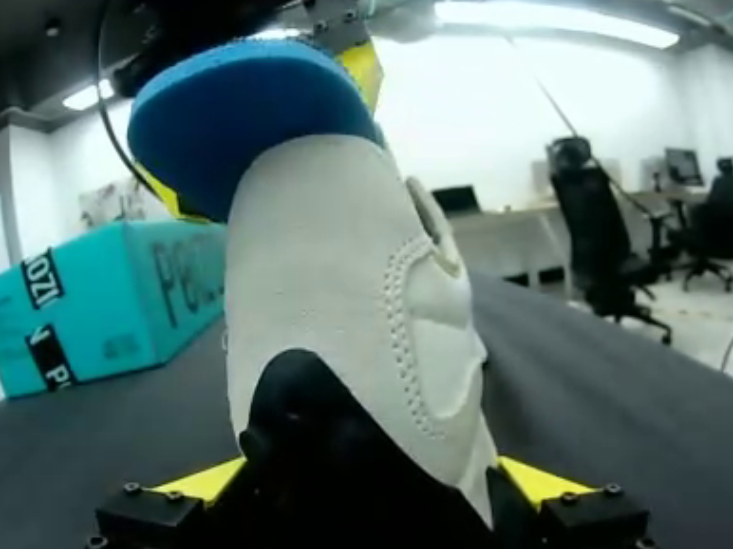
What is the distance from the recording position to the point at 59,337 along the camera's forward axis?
35.5cm

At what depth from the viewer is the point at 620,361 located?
198mm

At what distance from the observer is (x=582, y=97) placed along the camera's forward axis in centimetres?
321.7

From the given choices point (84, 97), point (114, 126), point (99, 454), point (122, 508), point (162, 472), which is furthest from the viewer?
point (114, 126)

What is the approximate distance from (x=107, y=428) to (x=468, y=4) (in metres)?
3.49

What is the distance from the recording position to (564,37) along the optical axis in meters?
3.14

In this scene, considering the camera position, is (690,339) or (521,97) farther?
(521,97)

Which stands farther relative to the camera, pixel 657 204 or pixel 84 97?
pixel 657 204

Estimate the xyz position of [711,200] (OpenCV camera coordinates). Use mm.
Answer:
(3013, -768, 2531)

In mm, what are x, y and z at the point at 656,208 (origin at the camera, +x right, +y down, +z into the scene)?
(2750, -723, 3089)

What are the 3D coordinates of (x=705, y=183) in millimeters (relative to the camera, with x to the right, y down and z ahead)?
(3840, -1191, 3298)

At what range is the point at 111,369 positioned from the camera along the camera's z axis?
0.37m

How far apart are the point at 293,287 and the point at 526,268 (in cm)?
353.7

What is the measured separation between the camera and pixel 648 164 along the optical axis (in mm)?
3323

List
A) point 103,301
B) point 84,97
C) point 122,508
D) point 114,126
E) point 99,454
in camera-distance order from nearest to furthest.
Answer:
point 122,508
point 99,454
point 103,301
point 84,97
point 114,126

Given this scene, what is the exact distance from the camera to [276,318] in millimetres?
83

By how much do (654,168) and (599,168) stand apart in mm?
2657

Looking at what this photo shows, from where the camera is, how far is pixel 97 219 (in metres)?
3.06

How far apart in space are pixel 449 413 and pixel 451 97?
349.3 cm

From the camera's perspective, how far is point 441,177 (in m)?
3.19

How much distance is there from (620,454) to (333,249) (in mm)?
135
